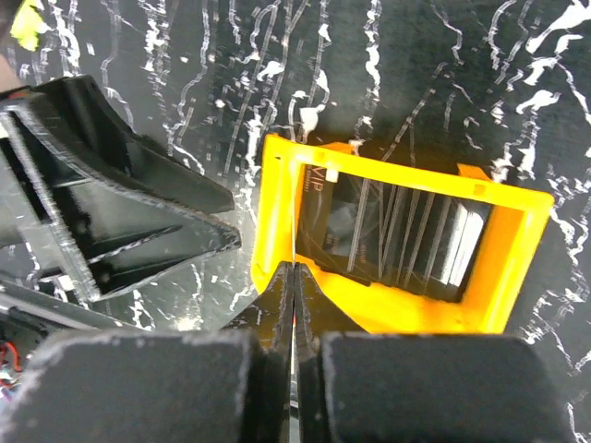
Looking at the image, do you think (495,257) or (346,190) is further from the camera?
(346,190)

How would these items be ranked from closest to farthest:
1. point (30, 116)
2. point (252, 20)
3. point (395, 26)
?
1. point (30, 116)
2. point (395, 26)
3. point (252, 20)

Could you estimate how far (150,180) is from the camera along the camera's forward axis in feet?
0.77

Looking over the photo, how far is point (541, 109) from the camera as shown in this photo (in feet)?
0.77

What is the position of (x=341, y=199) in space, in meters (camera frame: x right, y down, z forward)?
(0.033, -0.020, 0.282)

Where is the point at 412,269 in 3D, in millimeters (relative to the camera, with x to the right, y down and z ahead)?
(87, 34, 277)

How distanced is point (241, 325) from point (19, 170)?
13.9 centimetres

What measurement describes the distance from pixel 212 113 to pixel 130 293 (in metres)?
0.23

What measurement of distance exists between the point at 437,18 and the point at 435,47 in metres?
0.02

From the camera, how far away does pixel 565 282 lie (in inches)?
10.14

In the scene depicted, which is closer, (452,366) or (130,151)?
(452,366)

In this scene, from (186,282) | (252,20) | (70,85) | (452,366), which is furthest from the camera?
(186,282)

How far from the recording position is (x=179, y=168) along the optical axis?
0.778ft

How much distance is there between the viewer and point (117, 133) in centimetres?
21.9

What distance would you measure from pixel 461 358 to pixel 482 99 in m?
0.26

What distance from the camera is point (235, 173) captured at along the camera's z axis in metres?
0.32

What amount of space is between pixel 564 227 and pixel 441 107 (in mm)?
119

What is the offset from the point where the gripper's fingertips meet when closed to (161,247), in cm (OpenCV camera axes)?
(-7.2, -0.7, 4.4)

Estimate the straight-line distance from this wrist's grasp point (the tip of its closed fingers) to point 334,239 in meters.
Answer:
0.15

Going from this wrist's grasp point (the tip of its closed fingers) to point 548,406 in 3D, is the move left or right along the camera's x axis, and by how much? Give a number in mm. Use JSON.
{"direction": "right", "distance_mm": 23}

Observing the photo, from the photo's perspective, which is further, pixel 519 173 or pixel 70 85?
pixel 519 173

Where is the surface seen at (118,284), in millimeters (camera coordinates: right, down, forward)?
(-95, 31, 189)

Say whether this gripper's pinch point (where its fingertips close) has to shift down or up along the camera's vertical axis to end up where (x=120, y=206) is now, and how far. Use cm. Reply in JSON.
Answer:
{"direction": "up", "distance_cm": 2.9}

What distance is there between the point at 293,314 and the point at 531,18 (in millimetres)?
248

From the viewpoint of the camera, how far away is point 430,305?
10.78 inches

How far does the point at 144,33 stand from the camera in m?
0.31

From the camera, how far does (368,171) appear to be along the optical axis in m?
0.21
